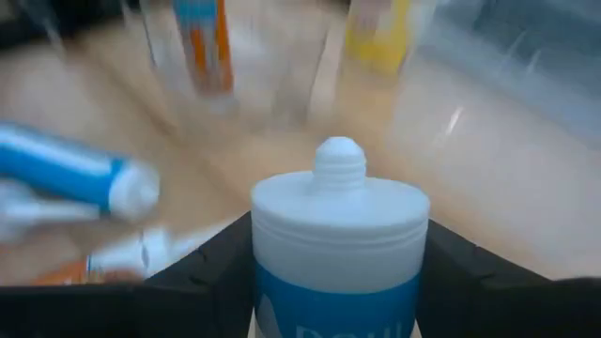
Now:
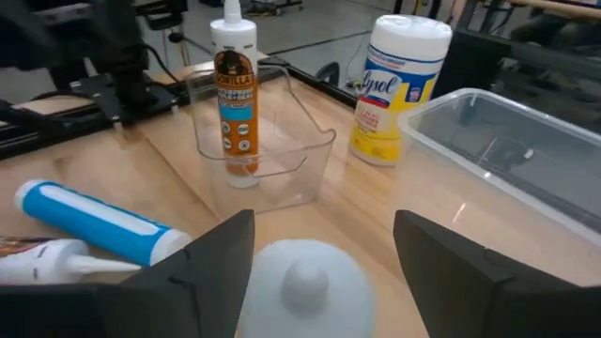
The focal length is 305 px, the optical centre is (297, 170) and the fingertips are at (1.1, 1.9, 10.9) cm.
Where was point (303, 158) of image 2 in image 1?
[288, 67]
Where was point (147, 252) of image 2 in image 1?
[104, 194]
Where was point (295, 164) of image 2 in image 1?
[278, 77]
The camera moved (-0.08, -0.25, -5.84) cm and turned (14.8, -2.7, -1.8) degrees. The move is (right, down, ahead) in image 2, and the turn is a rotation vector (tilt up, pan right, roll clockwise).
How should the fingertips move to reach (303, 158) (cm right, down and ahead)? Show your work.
Same point in image 1: (288, 67)
Lens distortion: small
With the camera's turn undone = (288, 67) rotated by (-14.8, 2.7, 1.8) degrees = (304, 149)
Parallax in y = 149 − 158 = -9 px, too small to triangulate
Depth by eye ≈ 37.1 cm
Right of the camera ≈ 0.8 cm
Down from the camera ≈ -1.6 cm
Offset = (right, down, depth) − fingertips = (0.8, -1.6, 37.1) − (1.1, 1.9, 10.9) = (-0.3, -3.5, 26.2) cm
Between the fingers? no
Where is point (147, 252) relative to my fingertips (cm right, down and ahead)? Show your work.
Same point in image 1: (104, 194)
Lens distortion: small
With the camera's turn undone = (104, 194) rotated by (-14.8, 2.7, 1.8) degrees = (112, 269)
Parallax in x = 112 − 147 = -35 px
Pixels from centre = 112 − 297 = -185 px
Depth = (focal length × move right − pixels from centre × move ahead) ÷ parallax = (305 × (-0.08) − (-185) × (-5.84)) ÷ (-35) = (-24.4 − 1080.4) ÷ (-35) = -1104.8 ÷ (-35) = 31.6 cm
Right of the camera = (x − centre x) × depth ÷ focal length = (147 − 297) × 31.6 ÷ 305 = -15.5 cm
Down from the camera = (y − centre y) × depth ÷ focal length = (252 − 170) × 31.6 ÷ 305 = 8.5 cm
Offset = (right, down, depth) − fingertips = (-15.5, 8.5, 31.6) − (1.1, 1.9, 10.9) = (-16.6, 6.6, 20.7) cm
Between the fingers? no
